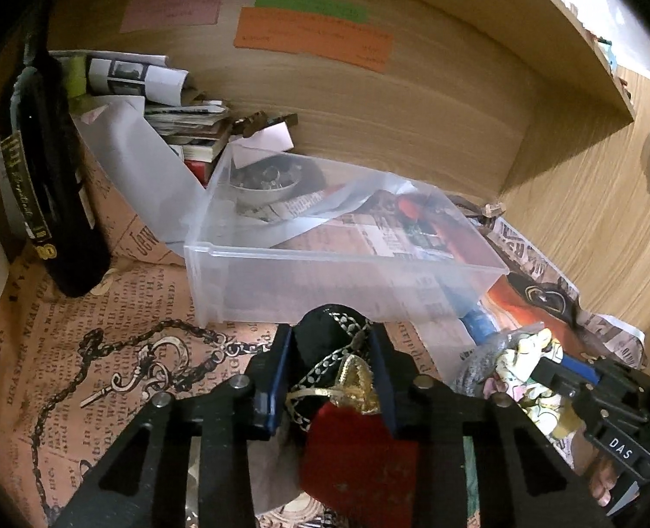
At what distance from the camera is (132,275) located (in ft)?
0.64

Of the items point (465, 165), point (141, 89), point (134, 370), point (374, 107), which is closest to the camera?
point (134, 370)

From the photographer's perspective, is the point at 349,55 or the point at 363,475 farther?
the point at 349,55

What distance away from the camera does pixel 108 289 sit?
176mm

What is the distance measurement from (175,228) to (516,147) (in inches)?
22.69

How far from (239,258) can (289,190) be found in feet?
0.60

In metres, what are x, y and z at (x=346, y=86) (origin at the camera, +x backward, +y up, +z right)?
(-0.304, 0.243, 0.028)

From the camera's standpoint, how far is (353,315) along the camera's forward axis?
12.5 centimetres

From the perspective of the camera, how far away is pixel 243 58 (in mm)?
254

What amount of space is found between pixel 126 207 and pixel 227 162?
0.333ft

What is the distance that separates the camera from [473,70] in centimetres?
28.8

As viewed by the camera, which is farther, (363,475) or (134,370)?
(134,370)

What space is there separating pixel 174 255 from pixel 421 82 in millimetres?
387

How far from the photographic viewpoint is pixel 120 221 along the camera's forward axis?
17.3 cm

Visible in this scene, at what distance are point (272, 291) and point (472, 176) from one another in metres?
0.45

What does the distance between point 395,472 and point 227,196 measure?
0.25 m

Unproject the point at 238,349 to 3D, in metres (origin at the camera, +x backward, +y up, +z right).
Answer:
(-0.173, -0.059, -0.061)

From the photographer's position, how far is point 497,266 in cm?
21.2

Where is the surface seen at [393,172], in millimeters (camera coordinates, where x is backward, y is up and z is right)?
(-406, 150, 111)

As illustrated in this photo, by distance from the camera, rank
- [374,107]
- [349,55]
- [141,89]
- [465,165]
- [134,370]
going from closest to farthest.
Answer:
[134,370] < [141,89] < [349,55] < [374,107] < [465,165]

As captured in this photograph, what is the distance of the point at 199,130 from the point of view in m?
0.21

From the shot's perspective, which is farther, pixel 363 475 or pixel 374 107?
pixel 374 107

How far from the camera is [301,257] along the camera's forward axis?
0.476 ft
